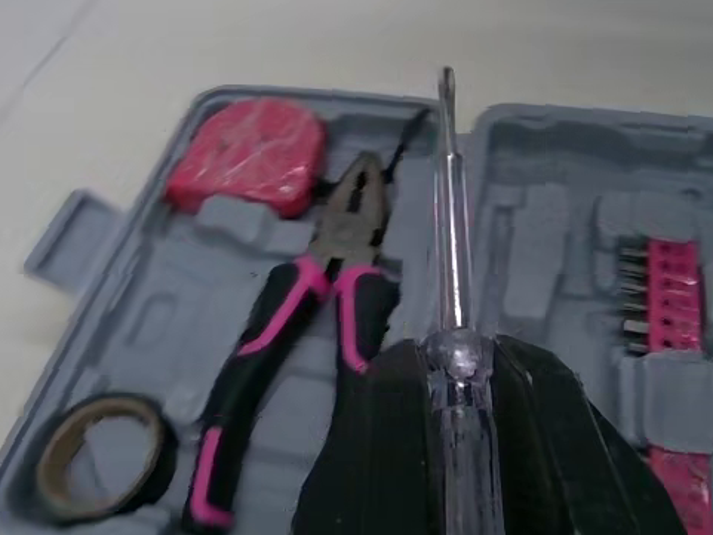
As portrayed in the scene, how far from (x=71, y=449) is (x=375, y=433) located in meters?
0.159

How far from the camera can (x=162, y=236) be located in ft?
0.792

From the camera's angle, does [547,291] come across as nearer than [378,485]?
No

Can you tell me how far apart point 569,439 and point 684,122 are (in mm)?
210

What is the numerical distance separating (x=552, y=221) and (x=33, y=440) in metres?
0.194

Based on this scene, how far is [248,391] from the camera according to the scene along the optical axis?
192mm

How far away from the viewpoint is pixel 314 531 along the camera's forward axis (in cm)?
5.9

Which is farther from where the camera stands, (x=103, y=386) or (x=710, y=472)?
(x=103, y=386)

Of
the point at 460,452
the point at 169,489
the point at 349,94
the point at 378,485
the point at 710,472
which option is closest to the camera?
the point at 378,485

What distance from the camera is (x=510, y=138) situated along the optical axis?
0.805 ft

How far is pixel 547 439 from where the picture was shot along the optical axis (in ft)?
0.212

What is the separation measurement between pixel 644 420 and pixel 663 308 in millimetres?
41

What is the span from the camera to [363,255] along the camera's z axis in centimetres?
21.6

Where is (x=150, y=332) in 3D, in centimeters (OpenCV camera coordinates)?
(-7.4, 2.4, 21.6)

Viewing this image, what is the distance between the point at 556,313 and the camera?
7.79 inches

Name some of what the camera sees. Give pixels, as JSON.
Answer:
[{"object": "clear-handled screwdriver", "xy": [446, 239]}]

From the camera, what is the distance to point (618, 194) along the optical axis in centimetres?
21.7

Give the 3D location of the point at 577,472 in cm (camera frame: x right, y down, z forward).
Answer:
(2.4, 2.2, 6.0)
